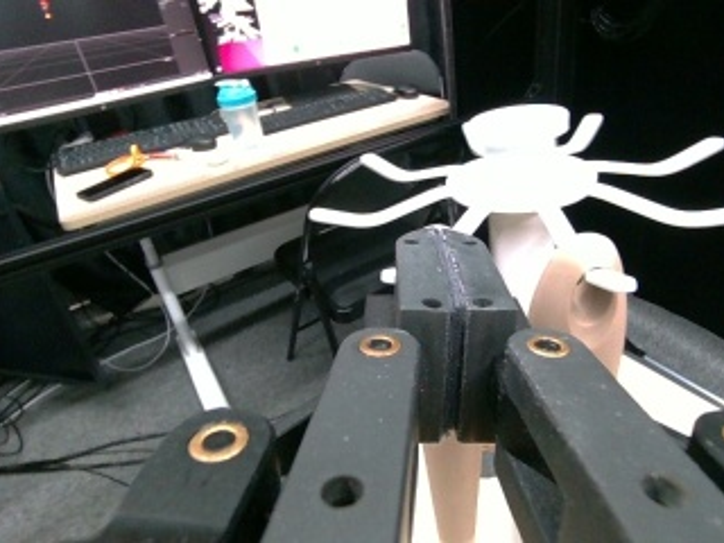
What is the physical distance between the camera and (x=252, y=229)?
5.621ft

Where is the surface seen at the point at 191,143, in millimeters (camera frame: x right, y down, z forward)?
(-436, -329, 1302)

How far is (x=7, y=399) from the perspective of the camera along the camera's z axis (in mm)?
1700

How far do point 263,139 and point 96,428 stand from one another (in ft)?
3.361

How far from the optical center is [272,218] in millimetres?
1756

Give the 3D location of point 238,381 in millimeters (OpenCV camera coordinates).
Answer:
(-398, 358, 1641)

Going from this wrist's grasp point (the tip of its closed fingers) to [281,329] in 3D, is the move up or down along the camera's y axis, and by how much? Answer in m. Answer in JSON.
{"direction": "down", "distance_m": 0.210}

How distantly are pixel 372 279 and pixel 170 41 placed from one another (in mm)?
849

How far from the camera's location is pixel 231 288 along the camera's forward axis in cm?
212.8

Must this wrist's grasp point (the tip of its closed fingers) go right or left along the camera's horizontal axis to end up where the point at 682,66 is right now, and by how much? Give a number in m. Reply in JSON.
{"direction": "right", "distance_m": 0.720}

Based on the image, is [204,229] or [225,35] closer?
[225,35]

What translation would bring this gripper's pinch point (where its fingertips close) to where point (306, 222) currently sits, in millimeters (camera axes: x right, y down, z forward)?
(-135, -106, 958)

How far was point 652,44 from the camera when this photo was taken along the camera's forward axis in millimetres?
1108

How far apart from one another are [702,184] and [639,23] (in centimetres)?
41.8

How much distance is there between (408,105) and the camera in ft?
4.632

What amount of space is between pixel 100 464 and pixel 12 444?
331mm

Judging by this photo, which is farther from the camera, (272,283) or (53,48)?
(272,283)

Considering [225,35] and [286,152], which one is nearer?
[286,152]

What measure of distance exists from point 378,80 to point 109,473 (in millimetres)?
1466

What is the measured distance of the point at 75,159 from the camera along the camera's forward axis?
4.274ft

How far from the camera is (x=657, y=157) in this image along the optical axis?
1.213m

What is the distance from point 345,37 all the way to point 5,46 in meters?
0.872

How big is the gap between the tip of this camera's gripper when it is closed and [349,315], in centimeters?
109.7

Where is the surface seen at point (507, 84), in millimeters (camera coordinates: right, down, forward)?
(412, -527, 1353)

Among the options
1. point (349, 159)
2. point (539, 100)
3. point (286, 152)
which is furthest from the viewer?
point (539, 100)

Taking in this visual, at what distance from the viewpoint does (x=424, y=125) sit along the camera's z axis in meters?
1.327

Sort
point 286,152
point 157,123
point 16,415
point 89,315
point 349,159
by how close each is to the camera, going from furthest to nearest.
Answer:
point 89,315
point 16,415
point 157,123
point 286,152
point 349,159
